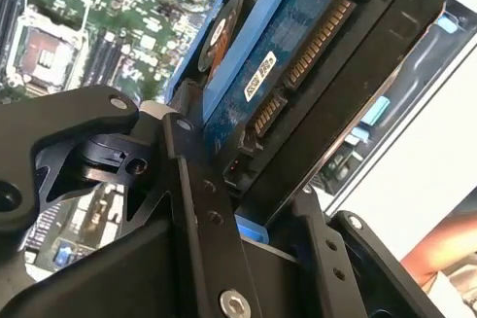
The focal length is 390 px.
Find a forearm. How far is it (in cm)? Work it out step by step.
Location: (459, 236)
Endpoints: (455, 217), (471, 253)
Span in the image = √((471 - 455)² + (253 - 217)²) = 39 px
Physical span ≈ 8.5 cm
Depth = focal length × physical span / span in the image = 390 × 8.5 / 39 = 85.0 cm
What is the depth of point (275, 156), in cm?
10.7
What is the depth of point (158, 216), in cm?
9.2
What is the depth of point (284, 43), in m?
0.107
